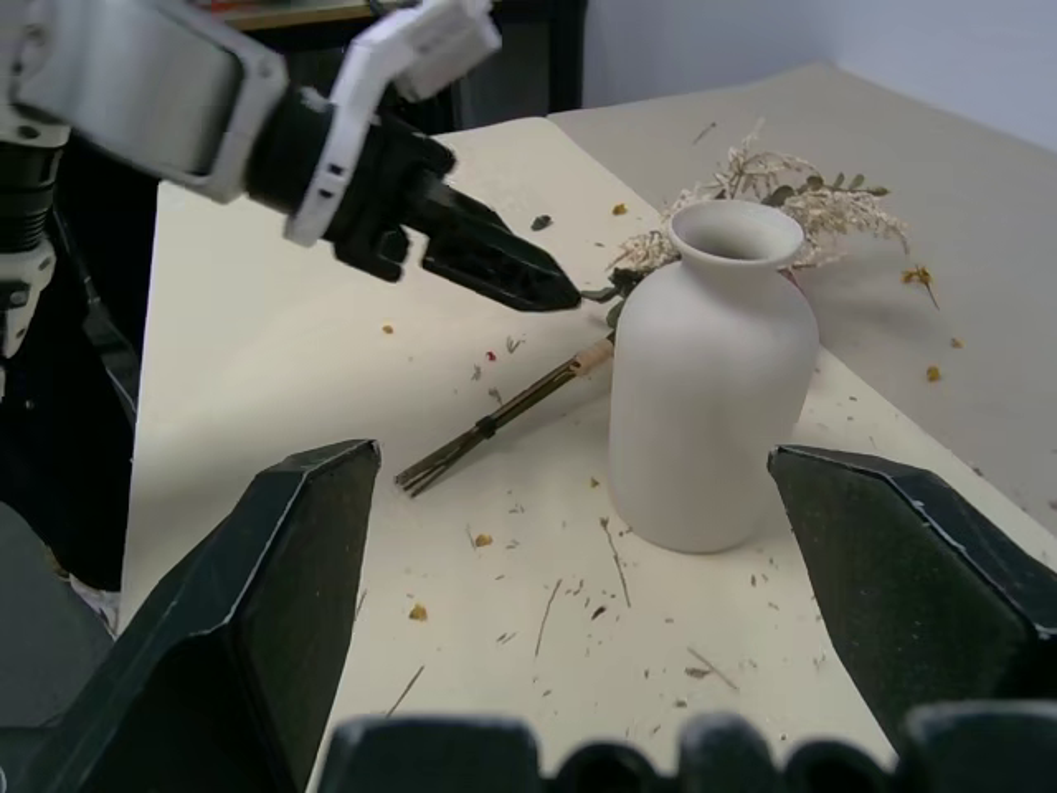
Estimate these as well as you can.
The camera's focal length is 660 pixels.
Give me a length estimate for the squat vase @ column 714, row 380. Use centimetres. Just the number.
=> 14.7
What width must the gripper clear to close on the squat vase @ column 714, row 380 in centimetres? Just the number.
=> 7.4
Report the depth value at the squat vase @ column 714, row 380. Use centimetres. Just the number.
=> 22.8
